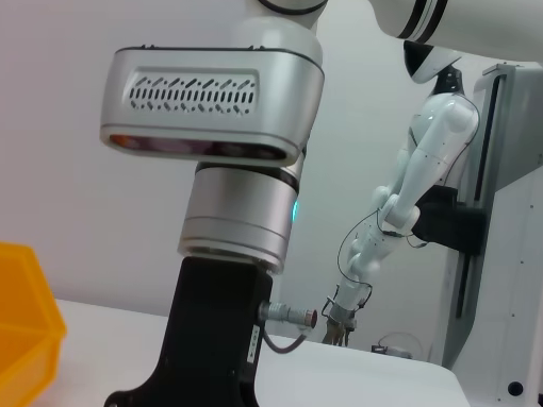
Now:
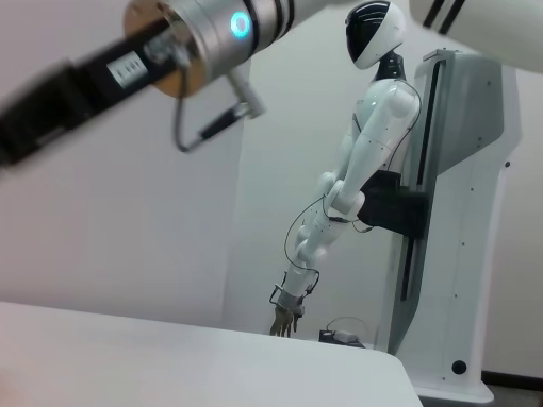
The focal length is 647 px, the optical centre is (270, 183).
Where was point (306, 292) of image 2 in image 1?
[358, 306]
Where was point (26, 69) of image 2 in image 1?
[97, 82]
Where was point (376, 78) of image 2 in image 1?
[433, 92]
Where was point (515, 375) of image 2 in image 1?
out of view
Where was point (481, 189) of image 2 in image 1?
[542, 207]
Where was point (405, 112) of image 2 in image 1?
[463, 126]
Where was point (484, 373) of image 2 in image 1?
[542, 396]
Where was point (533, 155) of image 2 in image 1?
out of view
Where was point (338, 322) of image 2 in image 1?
[390, 338]
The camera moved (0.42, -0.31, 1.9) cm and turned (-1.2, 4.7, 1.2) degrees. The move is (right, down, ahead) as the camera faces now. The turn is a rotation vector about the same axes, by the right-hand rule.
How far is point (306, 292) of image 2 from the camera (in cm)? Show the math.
In image 1: (358, 306)
Lens distortion: small
Corrected for the turn = (358, 306) rotated by (1.2, -4.7, -1.2) degrees = (307, 290)
Disparity in y = 290 - 292 = -2 px, too small to triangulate
Depth by eye ~ 196.0 cm
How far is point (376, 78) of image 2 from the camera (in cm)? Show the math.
In image 1: (433, 92)
Lens distortion: small
Corrected for the turn = (433, 92) rotated by (1.2, -4.7, -1.2) degrees = (376, 77)
Disparity in y = 77 - 78 = -1 px, too small to triangulate
Depth by eye ~ 198.7 cm
